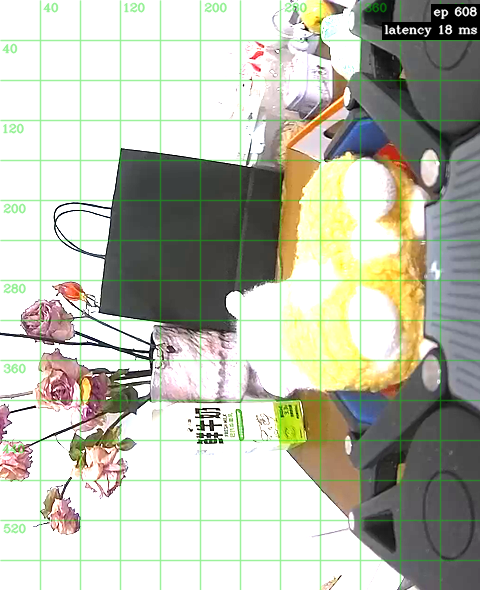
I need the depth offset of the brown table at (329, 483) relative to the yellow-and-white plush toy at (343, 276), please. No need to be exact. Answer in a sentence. The camera's distance to the brown table at (329, 483) is greater than its distance to the yellow-and-white plush toy at (343, 276) by 33cm.
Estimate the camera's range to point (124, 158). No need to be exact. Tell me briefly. The scene depth at point (124, 158) is 46cm.
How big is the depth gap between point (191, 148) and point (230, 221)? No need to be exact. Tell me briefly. Along the viewing axis, point (191, 148) lies beyond point (230, 221) by 9cm.
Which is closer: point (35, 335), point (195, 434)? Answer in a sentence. Between point (35, 335) and point (195, 434), the one that comes first in depth is point (35, 335).
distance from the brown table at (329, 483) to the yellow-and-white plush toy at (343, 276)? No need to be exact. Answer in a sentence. Going straight from the brown table at (329, 483) to the yellow-and-white plush toy at (343, 276) covers 43cm.
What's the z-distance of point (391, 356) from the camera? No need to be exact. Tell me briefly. The depth of point (391, 356) is 10cm.
